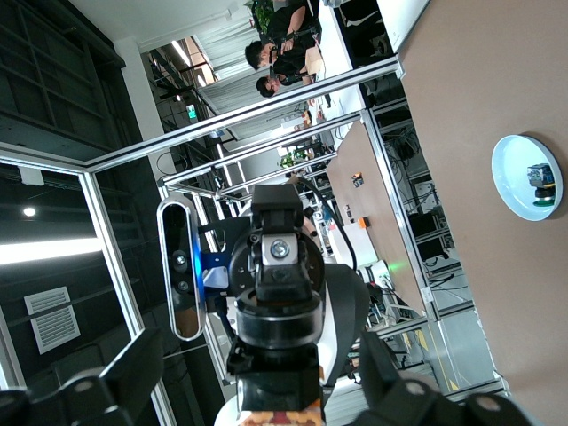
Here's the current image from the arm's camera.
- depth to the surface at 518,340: 1.0 m
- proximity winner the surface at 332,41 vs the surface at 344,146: The surface at 332,41
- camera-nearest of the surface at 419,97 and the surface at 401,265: The surface at 419,97
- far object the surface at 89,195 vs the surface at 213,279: The surface at 89,195
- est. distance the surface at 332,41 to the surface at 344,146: 0.8 m
